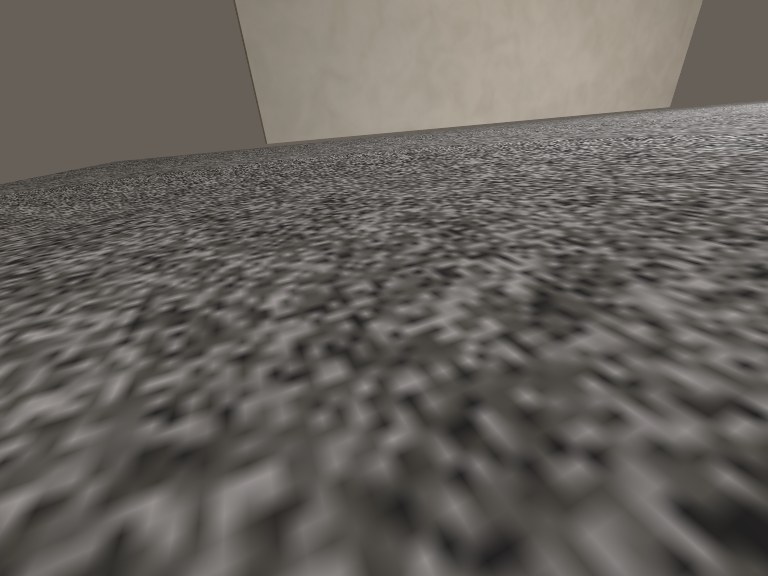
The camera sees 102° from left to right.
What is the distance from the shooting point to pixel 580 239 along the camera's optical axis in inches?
9.05

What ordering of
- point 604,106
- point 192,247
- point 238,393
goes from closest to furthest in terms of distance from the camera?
point 238,393
point 192,247
point 604,106

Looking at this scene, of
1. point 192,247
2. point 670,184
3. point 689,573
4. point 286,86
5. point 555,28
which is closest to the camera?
point 689,573

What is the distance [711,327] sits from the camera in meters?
0.13

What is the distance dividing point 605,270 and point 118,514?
23.6 centimetres

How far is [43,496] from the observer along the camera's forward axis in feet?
0.29

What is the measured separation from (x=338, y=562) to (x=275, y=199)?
460 mm

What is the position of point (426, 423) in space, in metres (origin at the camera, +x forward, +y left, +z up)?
(0.099, -0.014, -0.043)

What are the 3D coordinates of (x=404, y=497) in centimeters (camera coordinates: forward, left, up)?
(8.0, -0.5, -5.4)

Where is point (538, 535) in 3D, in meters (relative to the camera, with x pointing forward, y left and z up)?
(0.071, -0.035, -0.057)

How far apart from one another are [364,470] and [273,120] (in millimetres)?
3824

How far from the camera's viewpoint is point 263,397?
114 millimetres

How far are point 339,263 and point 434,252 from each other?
7.0cm

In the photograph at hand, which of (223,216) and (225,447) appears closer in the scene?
(225,447)

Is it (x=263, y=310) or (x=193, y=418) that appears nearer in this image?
(x=193, y=418)

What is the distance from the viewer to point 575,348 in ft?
0.41

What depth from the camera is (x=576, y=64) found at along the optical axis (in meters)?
4.44

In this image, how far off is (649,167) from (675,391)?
0.52 m

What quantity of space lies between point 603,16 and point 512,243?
6.28 meters

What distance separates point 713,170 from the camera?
16.31 inches

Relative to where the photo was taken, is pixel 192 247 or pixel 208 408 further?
pixel 192 247

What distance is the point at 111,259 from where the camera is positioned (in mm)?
268

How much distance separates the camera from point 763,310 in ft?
0.45
